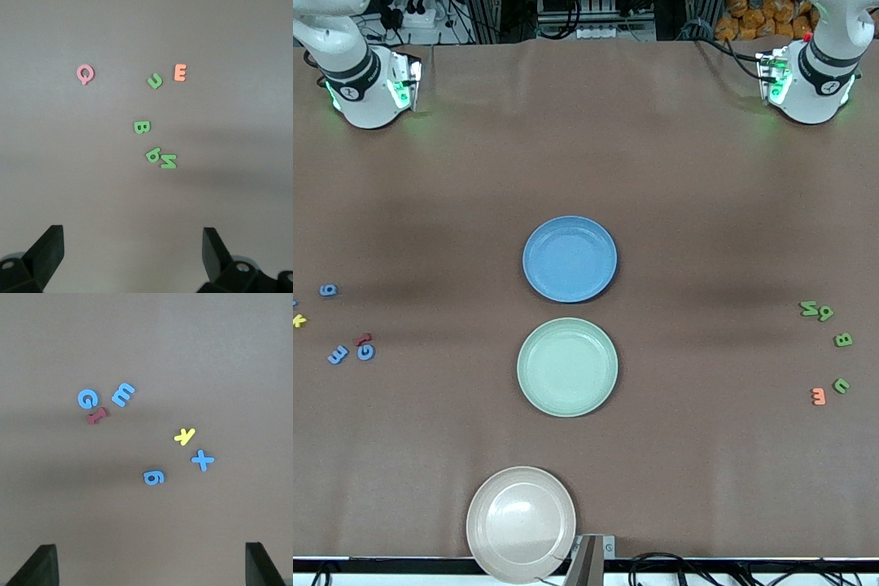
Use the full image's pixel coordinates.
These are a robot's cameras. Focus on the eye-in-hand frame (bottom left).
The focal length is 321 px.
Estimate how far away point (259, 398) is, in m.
0.53
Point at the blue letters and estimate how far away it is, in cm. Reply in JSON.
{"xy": [153, 477], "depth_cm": 54.6}
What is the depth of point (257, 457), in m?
0.54
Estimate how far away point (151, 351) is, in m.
0.51
